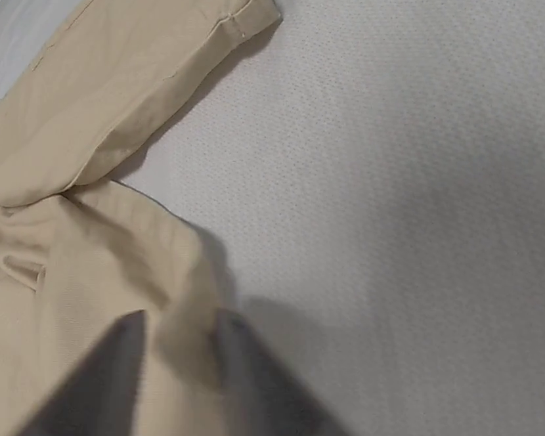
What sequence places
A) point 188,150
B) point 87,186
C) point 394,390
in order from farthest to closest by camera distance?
point 87,186 > point 188,150 > point 394,390

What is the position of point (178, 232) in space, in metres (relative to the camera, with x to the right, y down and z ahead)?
(-0.035, 0.006, 0.128)

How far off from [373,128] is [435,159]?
2.1 centimetres

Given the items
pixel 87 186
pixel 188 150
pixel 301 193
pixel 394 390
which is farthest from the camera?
pixel 87 186

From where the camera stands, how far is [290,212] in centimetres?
11.4

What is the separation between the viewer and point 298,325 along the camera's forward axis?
0.335ft

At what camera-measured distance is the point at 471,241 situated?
0.286ft

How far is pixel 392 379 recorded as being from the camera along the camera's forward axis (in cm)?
8.9

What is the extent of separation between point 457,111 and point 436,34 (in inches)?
1.09

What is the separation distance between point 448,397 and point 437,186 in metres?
0.05

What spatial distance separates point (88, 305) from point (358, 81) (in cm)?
13.0

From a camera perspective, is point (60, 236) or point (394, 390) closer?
point (394, 390)

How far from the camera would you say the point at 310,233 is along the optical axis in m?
0.11

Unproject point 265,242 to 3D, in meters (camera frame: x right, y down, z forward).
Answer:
(-0.002, 0.008, 0.115)

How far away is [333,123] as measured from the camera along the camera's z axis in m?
0.11

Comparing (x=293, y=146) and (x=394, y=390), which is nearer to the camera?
(x=394, y=390)

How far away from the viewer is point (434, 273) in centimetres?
9.1

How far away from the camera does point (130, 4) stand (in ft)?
0.62

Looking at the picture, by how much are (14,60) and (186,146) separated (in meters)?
0.46

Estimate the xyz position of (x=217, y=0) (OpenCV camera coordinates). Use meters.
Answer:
(-0.020, -0.092, 0.126)

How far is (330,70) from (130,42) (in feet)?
0.44

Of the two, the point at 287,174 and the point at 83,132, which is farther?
the point at 83,132

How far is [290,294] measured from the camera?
10.6 centimetres
